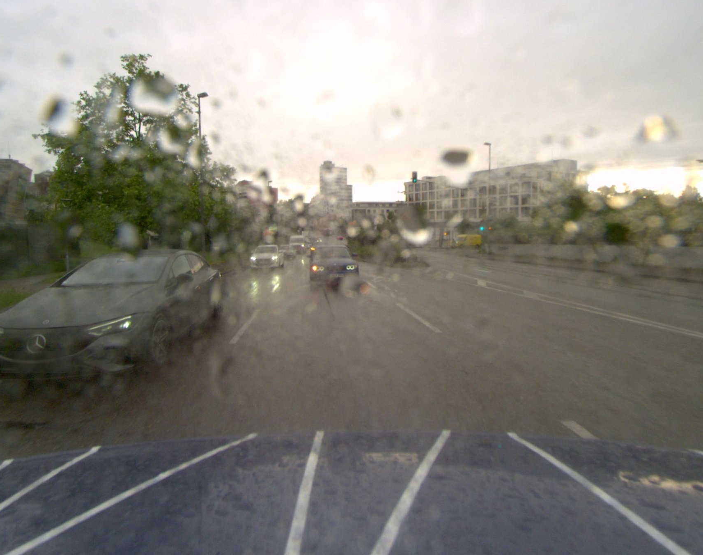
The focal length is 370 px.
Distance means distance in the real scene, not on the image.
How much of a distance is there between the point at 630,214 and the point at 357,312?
58.7 feet

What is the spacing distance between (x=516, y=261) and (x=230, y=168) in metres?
21.5

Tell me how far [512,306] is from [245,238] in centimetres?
3094

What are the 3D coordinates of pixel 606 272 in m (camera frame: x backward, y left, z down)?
(-17.60, -11.10, -0.29)

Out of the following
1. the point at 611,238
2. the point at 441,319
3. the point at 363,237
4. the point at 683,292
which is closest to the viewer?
the point at 441,319

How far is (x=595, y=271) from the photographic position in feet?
60.7

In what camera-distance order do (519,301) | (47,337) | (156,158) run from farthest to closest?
1. (156,158)
2. (519,301)
3. (47,337)

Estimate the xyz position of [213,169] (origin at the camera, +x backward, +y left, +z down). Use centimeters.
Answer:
(-2770, 1095, -843)

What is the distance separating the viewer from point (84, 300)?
466 centimetres

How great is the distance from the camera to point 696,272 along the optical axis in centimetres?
1607

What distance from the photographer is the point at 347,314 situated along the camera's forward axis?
8.64 metres

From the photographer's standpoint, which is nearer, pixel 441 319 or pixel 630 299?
pixel 441 319

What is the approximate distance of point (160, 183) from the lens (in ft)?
78.0

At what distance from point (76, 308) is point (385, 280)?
11815 millimetres

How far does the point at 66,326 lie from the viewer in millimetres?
3922

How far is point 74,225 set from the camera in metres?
35.3

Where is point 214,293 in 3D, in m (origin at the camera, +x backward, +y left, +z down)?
(-7.33, 2.80, 0.31)

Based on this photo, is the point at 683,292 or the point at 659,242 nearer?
the point at 683,292

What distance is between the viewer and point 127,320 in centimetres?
422

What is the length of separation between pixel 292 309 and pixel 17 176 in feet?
79.0

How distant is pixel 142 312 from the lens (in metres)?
4.41

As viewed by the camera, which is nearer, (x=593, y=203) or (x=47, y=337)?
(x=47, y=337)

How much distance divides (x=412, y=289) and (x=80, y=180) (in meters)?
23.1
